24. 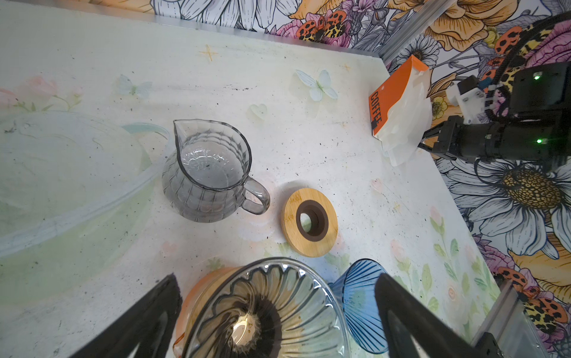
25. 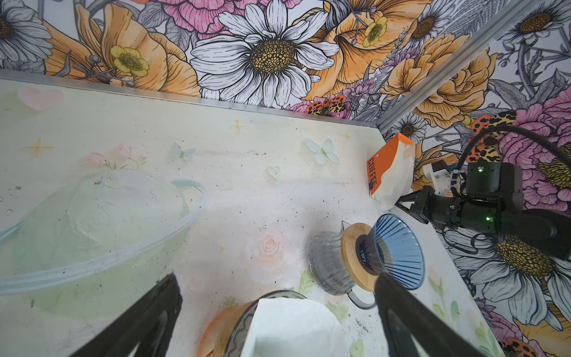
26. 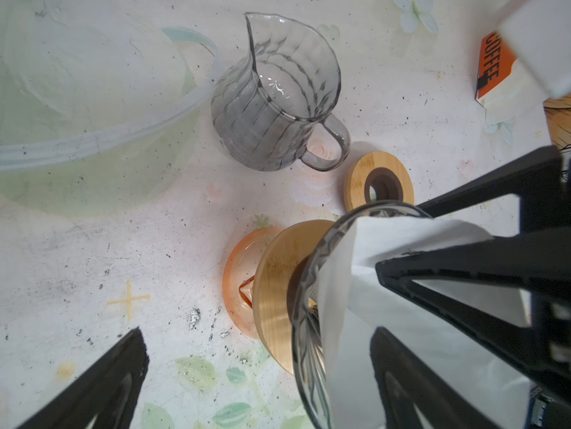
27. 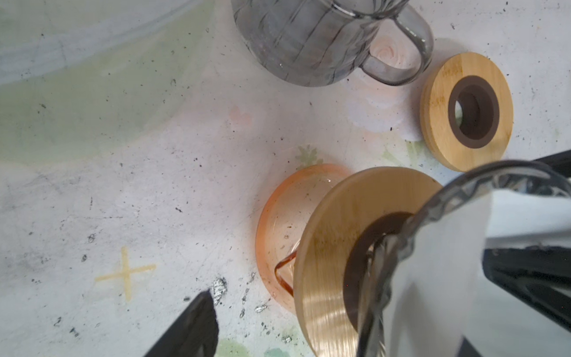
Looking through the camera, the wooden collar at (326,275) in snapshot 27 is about 13.4 cm away.
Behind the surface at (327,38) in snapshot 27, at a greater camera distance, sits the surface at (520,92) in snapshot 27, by 12.8 cm.
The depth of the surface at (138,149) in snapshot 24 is 27.0 cm.
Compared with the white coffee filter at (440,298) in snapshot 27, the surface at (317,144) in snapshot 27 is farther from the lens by 16.3 cm.
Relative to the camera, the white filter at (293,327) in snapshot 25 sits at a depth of 18.6 cm.
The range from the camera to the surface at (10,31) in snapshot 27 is 18.0 cm.
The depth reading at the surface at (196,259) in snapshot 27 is 21.9 cm.
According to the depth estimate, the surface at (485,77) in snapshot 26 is 44.6 cm from the camera.
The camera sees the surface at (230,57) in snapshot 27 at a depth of 21.1 cm.
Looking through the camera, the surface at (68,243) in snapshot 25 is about 26.5 cm away.
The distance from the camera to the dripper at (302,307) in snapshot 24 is 15.6 cm.
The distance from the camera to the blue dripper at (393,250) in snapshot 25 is 32.9 cm.
